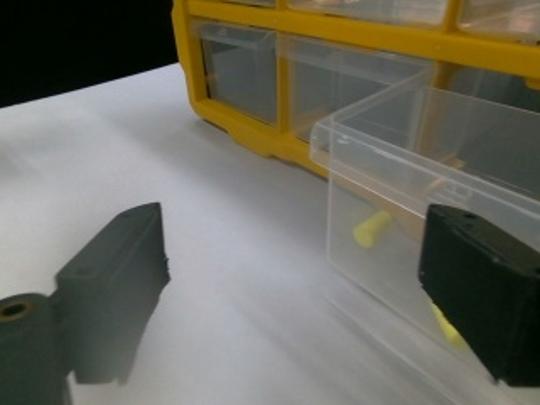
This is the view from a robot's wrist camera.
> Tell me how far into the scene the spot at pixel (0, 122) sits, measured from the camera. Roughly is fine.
16 in
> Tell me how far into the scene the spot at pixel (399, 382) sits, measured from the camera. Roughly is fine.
6 in
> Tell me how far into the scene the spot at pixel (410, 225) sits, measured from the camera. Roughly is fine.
6 in
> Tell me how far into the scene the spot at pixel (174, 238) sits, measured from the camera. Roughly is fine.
10 in
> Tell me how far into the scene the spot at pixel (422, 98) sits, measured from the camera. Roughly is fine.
7 in
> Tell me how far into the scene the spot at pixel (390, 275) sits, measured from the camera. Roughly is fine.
7 in
